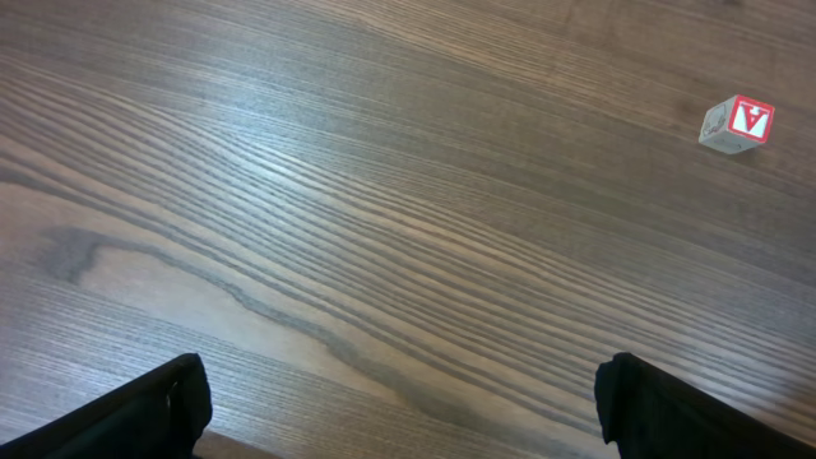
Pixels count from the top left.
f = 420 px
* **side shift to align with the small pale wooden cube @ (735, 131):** right by 23.9 centimeters
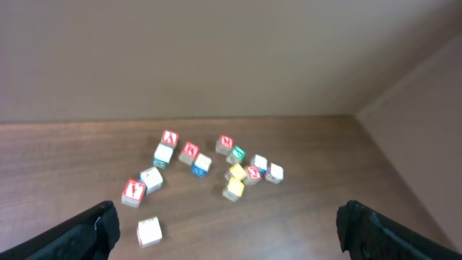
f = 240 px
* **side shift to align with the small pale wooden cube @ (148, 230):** left by 12.9 centimeters
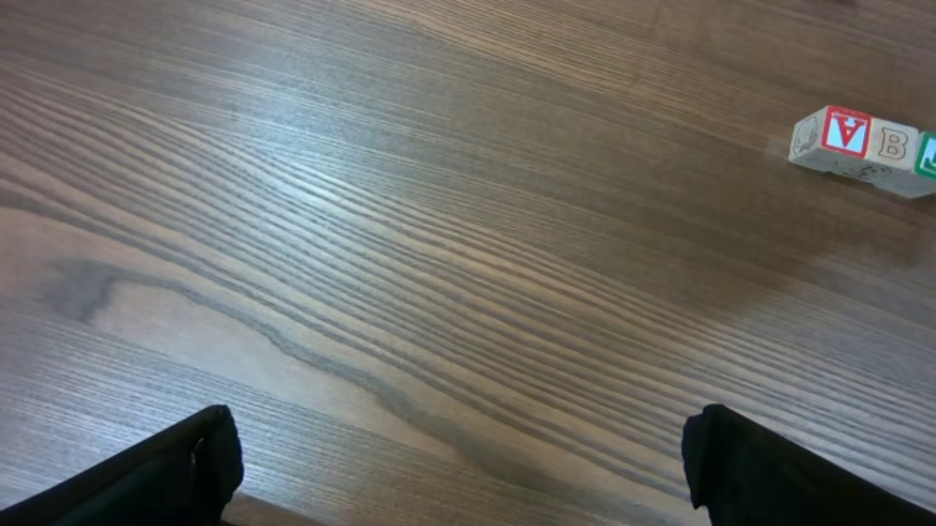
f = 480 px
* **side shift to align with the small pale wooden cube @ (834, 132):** right by 23.4 centimeters
